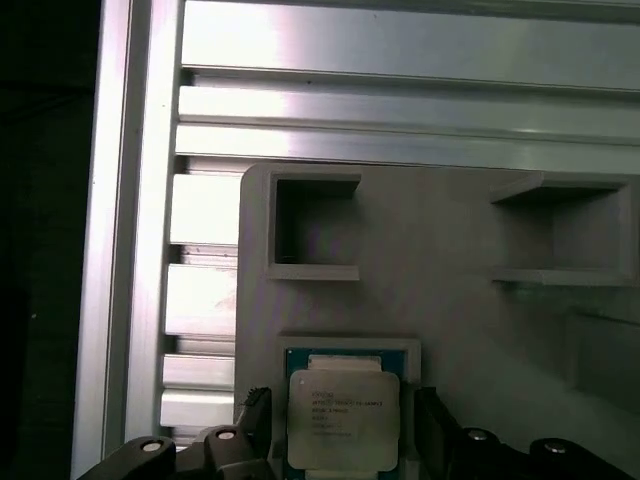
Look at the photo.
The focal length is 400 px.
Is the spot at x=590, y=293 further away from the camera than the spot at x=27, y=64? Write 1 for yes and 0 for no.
0

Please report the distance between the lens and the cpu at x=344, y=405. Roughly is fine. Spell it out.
fifteen centimetres

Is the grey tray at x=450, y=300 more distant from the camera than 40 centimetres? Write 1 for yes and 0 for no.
0

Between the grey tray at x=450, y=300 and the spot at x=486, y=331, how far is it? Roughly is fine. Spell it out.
two centimetres

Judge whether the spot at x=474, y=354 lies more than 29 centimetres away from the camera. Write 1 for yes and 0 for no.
0

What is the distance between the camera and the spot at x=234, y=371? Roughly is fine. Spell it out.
seventeen centimetres

